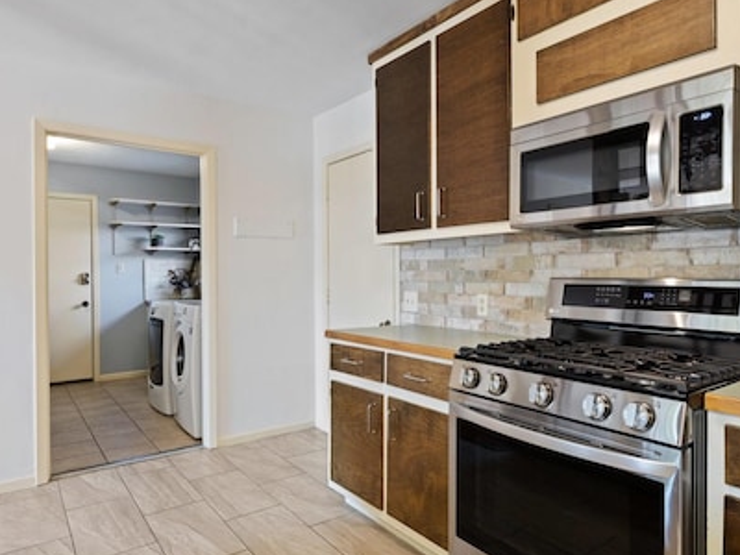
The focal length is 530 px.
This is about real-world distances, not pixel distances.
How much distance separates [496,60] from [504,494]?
1.62 m

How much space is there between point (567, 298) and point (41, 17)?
272 cm

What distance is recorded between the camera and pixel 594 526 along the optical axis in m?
1.39

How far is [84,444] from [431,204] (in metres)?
3.03

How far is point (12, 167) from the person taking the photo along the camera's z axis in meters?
2.95

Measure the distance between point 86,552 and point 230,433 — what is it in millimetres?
1409

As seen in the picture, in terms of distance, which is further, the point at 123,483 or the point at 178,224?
the point at 178,224

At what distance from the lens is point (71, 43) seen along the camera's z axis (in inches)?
111

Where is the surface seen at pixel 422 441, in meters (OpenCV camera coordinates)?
(0.21, 0.65, 2.08)

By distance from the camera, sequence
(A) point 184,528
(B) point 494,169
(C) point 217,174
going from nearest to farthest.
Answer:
(B) point 494,169, (A) point 184,528, (C) point 217,174

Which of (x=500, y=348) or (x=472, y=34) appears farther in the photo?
(x=472, y=34)

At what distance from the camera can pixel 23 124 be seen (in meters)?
2.98

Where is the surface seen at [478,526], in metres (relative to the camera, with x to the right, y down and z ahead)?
(0.36, 0.83, 1.74)

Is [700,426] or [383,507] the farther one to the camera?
[383,507]

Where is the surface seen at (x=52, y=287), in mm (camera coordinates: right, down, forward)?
(-3319, 110, 5590)

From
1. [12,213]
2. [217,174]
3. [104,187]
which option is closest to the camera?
[12,213]

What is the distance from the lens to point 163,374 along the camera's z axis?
14.5 ft

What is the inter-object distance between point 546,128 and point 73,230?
5.39m

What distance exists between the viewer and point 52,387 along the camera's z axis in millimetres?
5544

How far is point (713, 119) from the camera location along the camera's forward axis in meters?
1.42

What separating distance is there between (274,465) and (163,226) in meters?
3.82

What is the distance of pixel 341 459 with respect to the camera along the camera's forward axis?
103 inches

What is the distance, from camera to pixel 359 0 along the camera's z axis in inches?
92.0
